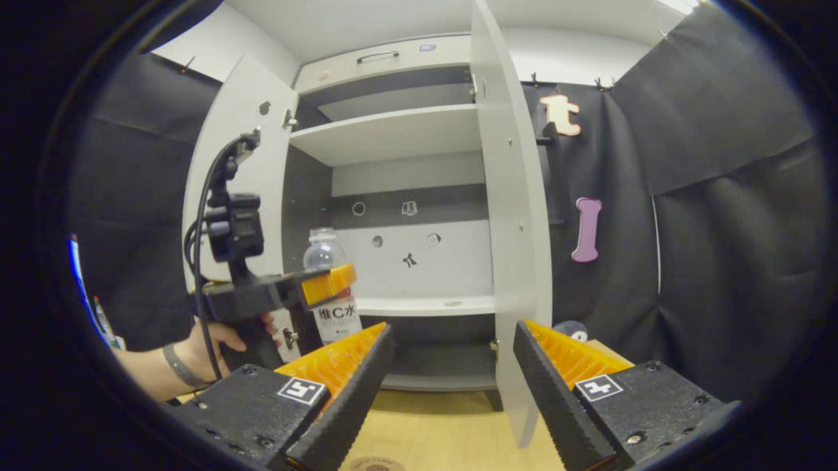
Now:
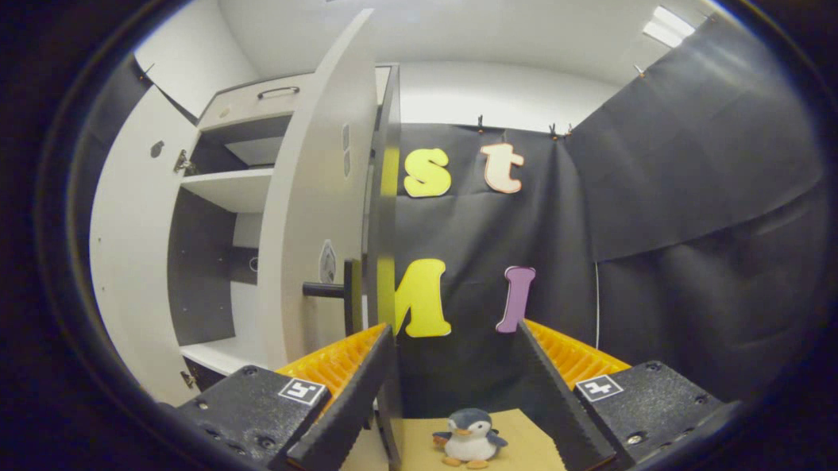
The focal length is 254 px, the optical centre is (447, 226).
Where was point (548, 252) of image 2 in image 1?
[610, 186]
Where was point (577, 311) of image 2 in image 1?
[640, 239]
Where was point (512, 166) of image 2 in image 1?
[570, 113]
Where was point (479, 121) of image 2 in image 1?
[533, 78]
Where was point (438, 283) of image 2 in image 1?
hidden
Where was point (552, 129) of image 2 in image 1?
[598, 83]
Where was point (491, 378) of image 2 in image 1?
[569, 305]
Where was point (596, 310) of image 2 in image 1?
[656, 239]
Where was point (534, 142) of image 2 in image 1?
[584, 93]
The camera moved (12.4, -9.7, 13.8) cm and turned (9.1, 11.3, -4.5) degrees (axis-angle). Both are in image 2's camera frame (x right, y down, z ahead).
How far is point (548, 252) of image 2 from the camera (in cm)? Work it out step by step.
Match in image 1: (610, 186)
Lens distortion: too large to triangulate
Estimated depth ≈ 92.0 cm
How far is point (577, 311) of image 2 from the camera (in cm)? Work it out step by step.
Match in image 1: (640, 239)
Lens distortion: too large to triangulate
Estimated depth ≈ 84.8 cm
